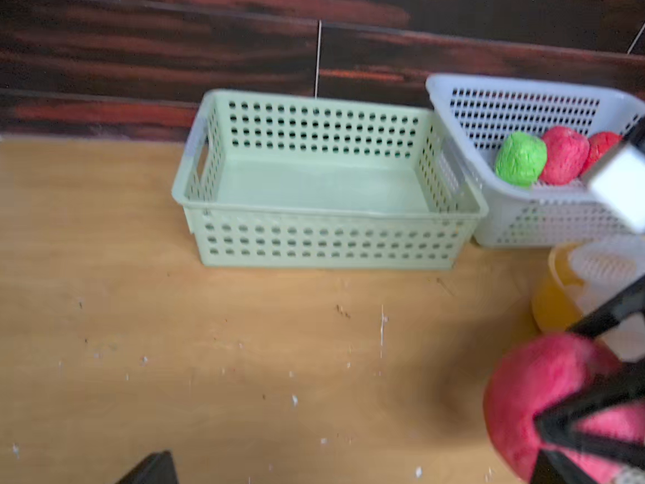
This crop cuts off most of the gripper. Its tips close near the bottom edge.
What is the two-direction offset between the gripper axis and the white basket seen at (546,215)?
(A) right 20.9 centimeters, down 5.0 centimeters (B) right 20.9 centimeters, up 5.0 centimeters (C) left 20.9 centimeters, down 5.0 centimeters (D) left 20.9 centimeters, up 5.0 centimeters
A
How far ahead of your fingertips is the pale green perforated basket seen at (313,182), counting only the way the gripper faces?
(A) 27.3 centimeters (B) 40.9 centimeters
B
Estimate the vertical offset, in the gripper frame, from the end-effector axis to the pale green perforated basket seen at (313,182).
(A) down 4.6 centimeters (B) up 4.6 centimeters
A
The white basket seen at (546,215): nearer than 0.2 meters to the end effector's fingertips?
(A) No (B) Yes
A
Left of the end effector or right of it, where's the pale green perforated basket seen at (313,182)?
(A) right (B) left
B
